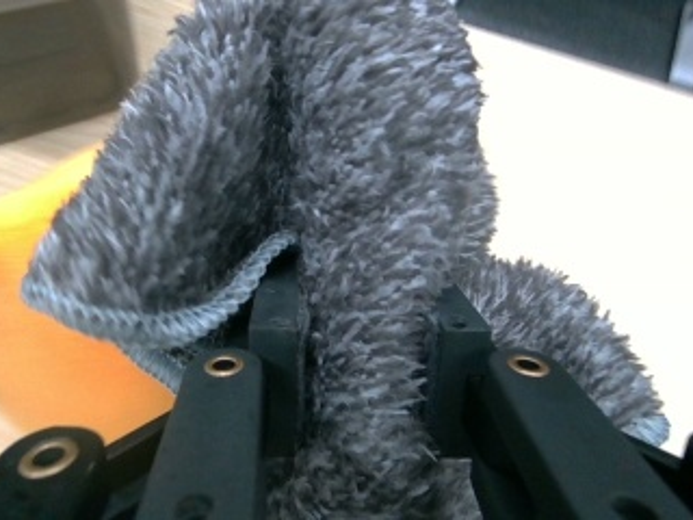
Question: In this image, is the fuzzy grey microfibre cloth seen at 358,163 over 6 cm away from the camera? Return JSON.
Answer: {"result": true}

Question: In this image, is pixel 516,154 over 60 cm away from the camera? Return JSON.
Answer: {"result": false}

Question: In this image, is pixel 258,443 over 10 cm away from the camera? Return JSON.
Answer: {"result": false}

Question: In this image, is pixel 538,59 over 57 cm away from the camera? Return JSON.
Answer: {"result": false}

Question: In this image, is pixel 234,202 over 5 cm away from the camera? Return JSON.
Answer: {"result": true}

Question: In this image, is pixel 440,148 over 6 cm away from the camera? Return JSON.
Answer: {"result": true}

